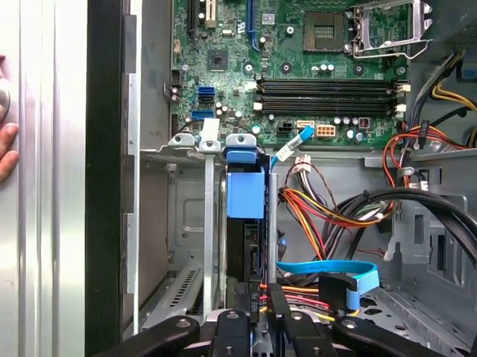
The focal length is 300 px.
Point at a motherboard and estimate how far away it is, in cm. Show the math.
Pixel: (269, 67)
Opposite edges: (171, 72), (406, 74)
Apparent size = sqrt((406 - 171)**2 + (74 - 72)**2) = 235 px
True size ~ 24.0 cm
Distance from the camera = focal length * true size / apparent size = 300 * 24.0 / 235 = 30.6 cm
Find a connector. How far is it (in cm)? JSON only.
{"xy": [323, 130], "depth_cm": 29.5}
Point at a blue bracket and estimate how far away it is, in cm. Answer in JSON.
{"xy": [367, 277], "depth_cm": 13.6}
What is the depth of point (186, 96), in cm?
30.7
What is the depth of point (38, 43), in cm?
32.8
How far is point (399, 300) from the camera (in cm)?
28.1
